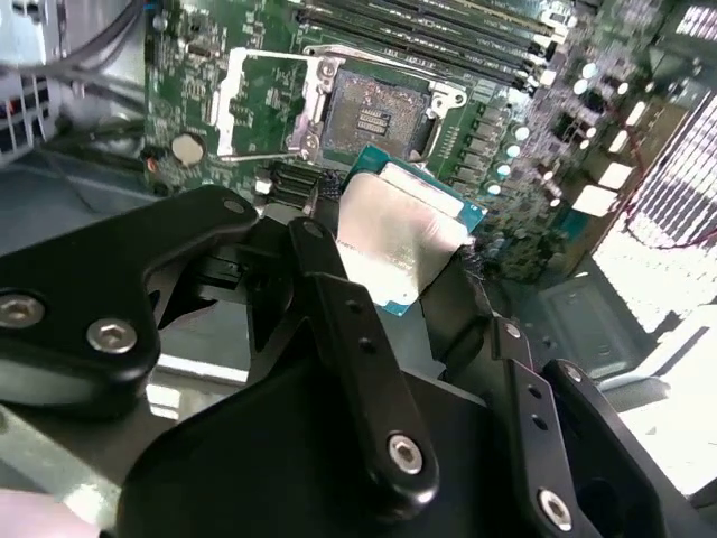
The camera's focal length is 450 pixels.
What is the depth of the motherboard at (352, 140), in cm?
29.1
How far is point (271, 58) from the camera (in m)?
0.27
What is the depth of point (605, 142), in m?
0.28
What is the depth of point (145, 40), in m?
0.26
